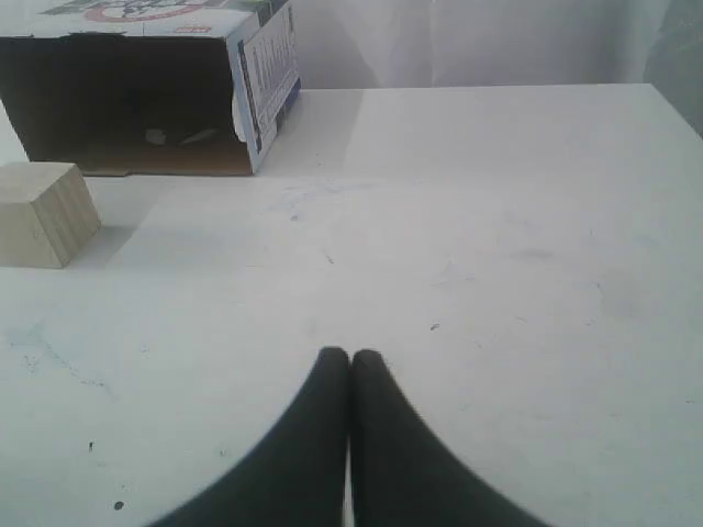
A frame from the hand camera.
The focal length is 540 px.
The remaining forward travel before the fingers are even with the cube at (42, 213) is 0.285 metres.
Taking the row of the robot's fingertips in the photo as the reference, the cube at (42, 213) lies above it.
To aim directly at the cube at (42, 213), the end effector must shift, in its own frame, down.
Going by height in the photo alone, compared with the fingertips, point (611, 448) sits lower.
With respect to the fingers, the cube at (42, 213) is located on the left.
